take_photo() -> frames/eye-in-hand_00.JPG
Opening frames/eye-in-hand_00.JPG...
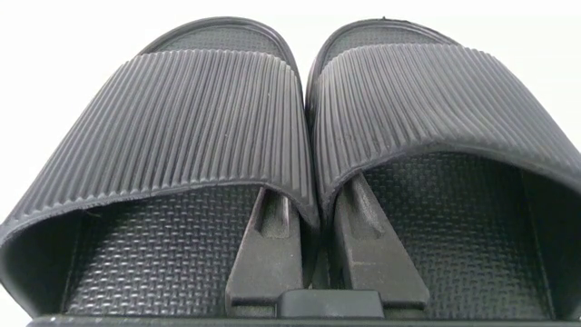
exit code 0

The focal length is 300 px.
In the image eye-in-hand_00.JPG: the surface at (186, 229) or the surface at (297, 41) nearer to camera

Checking the surface at (186, 229) against the surface at (297, 41), the one with less depth is the surface at (186, 229).

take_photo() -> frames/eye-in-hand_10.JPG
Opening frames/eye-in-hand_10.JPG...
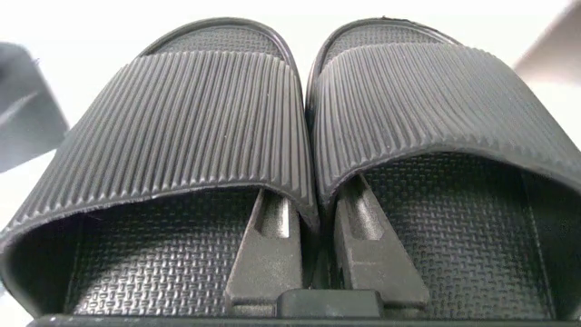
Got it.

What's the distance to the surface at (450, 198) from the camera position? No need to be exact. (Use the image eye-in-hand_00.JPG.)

From the lens, the surface at (450, 198) is about 12 centimeters away.

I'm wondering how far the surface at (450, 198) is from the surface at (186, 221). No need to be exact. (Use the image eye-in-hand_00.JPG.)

A string stretched from the surface at (186, 221) to the surface at (450, 198) would measure 10 centimeters.

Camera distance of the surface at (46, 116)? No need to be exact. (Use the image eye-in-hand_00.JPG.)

The z-distance from the camera to the surface at (46, 116) is 24 centimeters.

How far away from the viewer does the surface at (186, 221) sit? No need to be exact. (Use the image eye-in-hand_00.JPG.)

Looking through the camera, the surface at (186, 221) is about 10 centimeters away.

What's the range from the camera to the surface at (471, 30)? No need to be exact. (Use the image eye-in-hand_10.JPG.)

The surface at (471, 30) appears at a camera distance of 30 centimeters.

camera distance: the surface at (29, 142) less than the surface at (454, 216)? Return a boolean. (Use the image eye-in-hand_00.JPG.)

false

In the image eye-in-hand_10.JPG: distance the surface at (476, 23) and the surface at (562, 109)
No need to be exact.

The estimated distance from the surface at (562, 109) to the surface at (476, 23) is 11 centimeters.

